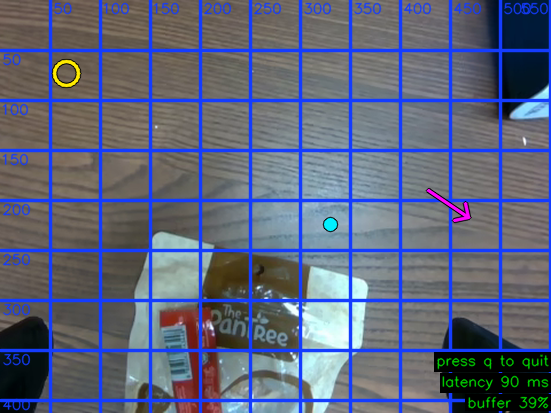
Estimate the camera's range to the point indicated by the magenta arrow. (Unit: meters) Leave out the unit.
0.287
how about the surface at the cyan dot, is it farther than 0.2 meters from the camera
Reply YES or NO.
YES
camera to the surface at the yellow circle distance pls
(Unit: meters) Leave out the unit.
0.257
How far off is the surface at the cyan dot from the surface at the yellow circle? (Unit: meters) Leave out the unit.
0.221
